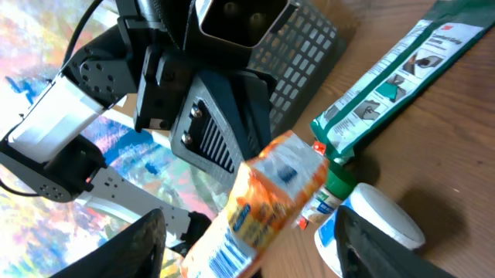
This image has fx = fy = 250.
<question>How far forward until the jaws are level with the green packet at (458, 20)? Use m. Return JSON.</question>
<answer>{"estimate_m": 0.316}</answer>
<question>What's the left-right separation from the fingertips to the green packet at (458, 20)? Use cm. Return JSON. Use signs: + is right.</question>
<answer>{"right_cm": 29.6}</answer>
